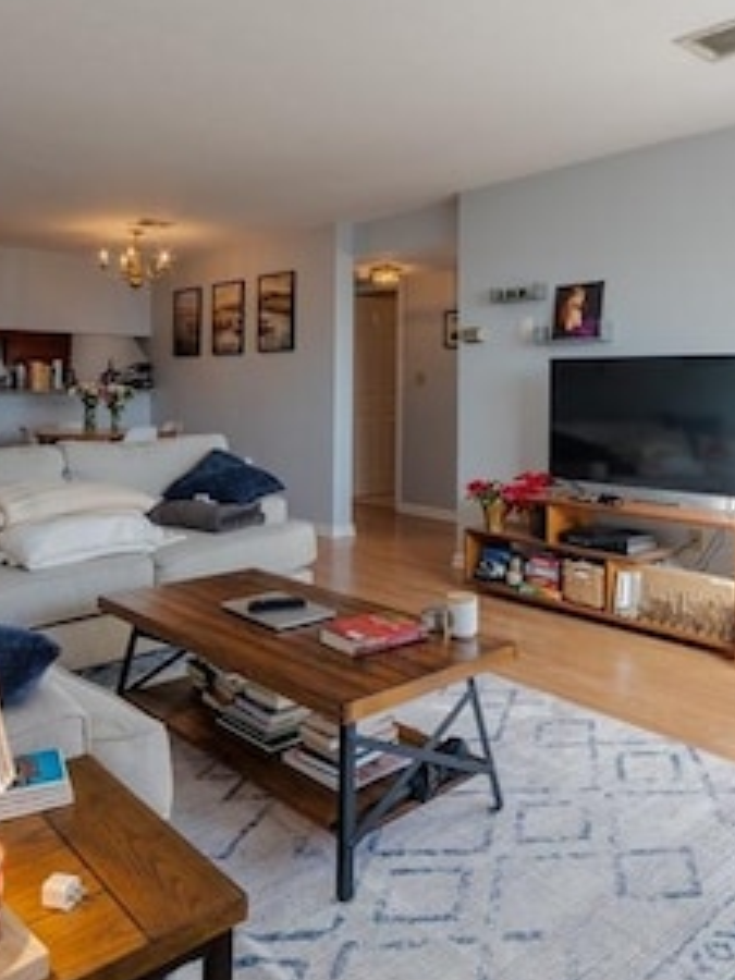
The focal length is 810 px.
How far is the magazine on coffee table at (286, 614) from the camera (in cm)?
240.7
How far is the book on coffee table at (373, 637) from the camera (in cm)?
218.2
